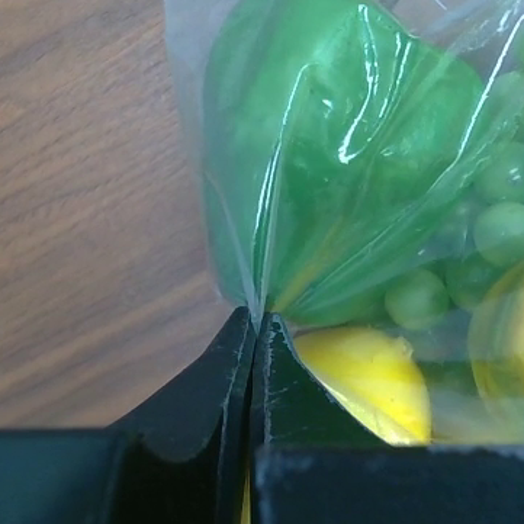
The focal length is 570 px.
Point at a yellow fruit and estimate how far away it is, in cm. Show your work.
Location: (363, 365)
Endpoints: (330, 330), (430, 429)
Size in the image = sqrt((430 - 330)^2 + (429 - 330)^2) = 141 px
Real size: about 3.7 cm
Depth = focal length * real size / size in the image = 570 * 3.7 / 141 = 15.0 cm
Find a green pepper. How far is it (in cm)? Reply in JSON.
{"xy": [350, 129], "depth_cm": 13.3}
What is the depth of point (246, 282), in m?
0.142
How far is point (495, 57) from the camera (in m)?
0.164
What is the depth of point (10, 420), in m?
0.232
